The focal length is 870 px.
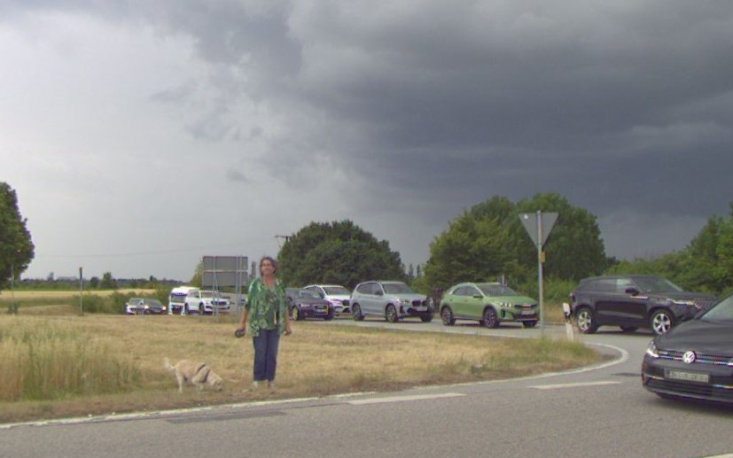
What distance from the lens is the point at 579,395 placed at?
33.6 ft

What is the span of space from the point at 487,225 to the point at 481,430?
166ft

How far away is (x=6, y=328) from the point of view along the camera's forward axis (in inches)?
490

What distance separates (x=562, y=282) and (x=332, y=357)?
40808 millimetres

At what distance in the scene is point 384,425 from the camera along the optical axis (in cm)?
797

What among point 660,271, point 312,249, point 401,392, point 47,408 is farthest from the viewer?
point 312,249

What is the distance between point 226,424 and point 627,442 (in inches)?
139

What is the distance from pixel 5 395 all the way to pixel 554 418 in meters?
5.80

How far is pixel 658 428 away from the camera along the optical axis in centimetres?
833

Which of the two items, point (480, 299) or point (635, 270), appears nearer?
point (480, 299)

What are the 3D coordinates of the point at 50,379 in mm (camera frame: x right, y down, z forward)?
(-3932, 1804, 10533)

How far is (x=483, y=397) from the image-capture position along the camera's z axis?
984cm

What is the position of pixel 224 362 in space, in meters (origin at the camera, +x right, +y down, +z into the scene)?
(-2.23, 2.01, 13.47)

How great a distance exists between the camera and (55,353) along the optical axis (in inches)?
443

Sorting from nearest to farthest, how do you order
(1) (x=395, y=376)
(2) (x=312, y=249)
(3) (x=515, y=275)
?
(1) (x=395, y=376), (3) (x=515, y=275), (2) (x=312, y=249)

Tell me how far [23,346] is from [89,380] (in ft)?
3.12

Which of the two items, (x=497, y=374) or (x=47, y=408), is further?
(x=497, y=374)

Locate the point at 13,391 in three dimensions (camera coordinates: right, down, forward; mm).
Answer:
(-4331, 1914, 10328)

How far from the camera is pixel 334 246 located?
72.0 metres

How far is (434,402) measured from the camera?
943 centimetres

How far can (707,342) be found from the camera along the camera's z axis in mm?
10325

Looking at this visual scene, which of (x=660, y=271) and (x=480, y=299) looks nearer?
(x=480, y=299)

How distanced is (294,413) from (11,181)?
53.9 metres
